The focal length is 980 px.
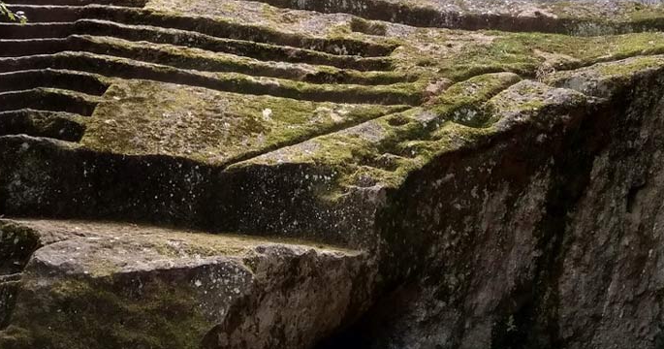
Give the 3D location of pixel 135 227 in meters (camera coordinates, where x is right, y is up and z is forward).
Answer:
(-1.28, -0.34, 6.29)

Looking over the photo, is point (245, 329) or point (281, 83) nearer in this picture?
point (245, 329)

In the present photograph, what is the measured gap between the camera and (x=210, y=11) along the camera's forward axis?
27.8 ft

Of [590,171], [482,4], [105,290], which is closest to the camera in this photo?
[105,290]

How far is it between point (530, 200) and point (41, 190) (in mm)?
3504

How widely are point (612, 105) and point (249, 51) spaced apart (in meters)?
2.87

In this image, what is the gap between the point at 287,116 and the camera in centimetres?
709

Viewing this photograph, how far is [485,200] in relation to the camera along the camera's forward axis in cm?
701

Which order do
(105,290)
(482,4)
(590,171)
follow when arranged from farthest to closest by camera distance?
(482,4)
(590,171)
(105,290)

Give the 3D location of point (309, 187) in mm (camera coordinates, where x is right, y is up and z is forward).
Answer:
(-148, -85, 6435)

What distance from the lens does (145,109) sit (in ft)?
22.9

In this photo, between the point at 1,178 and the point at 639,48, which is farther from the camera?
the point at 639,48

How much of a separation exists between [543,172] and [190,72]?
9.10ft

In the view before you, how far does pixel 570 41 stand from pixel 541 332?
2655 mm

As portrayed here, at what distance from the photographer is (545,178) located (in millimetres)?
7369

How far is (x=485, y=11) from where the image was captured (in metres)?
9.30

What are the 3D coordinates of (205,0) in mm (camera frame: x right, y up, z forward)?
(-1142, 1579, 8761)

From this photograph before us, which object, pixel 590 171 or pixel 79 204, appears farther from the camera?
pixel 590 171

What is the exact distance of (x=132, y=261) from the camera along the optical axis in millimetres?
5526

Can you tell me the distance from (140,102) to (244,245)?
5.58 feet

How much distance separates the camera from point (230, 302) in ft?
18.0

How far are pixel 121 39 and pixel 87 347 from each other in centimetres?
348

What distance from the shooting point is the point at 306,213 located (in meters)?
6.39
